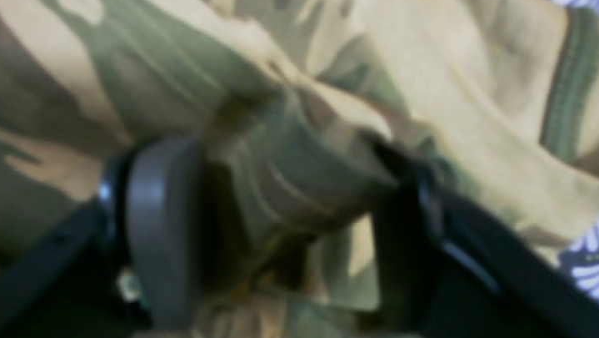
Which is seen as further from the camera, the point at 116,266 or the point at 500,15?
the point at 500,15

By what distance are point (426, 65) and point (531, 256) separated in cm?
7.0

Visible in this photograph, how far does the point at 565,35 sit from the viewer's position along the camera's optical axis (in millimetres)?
124

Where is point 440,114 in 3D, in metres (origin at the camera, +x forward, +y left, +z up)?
(0.130, -0.039, 0.015)

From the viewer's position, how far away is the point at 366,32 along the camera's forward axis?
0.421ft

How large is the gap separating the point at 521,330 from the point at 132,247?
0.211 feet

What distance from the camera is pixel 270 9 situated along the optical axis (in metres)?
0.125

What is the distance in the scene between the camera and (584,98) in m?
0.126

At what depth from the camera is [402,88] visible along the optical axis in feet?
0.427

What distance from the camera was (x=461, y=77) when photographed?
130 millimetres

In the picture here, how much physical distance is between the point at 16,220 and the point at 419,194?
92 mm

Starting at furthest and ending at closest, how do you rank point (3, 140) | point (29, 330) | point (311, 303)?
1. point (311, 303)
2. point (3, 140)
3. point (29, 330)

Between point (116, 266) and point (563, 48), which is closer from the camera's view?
point (116, 266)

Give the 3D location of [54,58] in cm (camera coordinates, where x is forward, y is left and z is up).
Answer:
(10.9, 5.8, 2.6)

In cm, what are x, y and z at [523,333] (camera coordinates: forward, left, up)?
(6.5, -3.2, -2.4)

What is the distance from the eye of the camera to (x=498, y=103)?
0.425ft

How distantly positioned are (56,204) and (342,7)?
88 millimetres

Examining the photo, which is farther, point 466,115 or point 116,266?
point 466,115

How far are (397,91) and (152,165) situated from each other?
0.249 ft

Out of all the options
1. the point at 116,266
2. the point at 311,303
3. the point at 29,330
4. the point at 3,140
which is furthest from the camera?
the point at 311,303

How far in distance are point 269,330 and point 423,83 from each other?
0.086 meters

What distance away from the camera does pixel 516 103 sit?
12.9cm

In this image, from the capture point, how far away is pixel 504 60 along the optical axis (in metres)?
0.129
